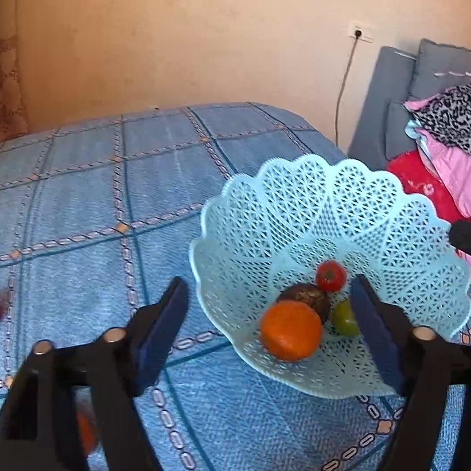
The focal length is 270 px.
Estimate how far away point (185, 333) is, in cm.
17.9
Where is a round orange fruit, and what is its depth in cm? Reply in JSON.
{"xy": [290, 328], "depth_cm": 14.7}
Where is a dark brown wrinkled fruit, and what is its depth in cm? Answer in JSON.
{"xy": [307, 294], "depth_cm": 18.7}
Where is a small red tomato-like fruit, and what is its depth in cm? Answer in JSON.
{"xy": [329, 274], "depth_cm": 20.5}
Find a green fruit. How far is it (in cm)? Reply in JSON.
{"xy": [342, 316], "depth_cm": 18.0}
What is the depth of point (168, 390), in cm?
14.5
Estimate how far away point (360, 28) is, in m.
1.116
